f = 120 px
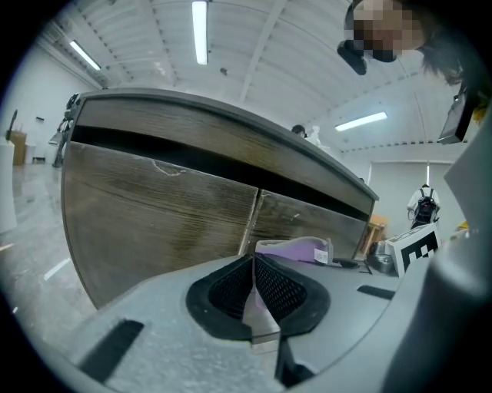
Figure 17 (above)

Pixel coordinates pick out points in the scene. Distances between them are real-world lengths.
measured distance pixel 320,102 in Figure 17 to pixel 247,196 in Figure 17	3.027 m
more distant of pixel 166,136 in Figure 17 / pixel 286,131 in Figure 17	pixel 286,131 in Figure 17
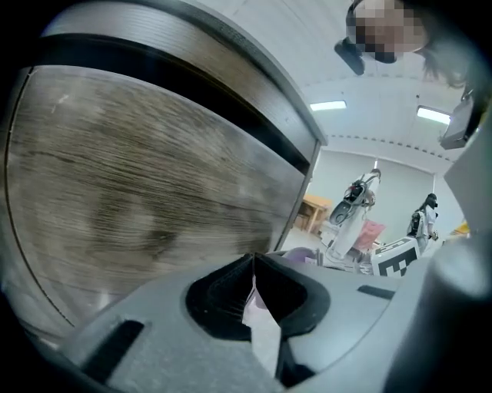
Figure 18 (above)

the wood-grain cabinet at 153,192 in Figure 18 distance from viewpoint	0.070 m
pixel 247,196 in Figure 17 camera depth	0.160 m
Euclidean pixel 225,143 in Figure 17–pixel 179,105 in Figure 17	0.083 m
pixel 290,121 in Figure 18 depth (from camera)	0.124 m
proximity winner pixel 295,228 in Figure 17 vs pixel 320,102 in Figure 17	pixel 295,228 in Figure 17
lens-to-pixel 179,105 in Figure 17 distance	0.114 m
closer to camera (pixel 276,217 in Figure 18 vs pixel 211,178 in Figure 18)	pixel 211,178 in Figure 18
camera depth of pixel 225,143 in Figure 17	0.138 m
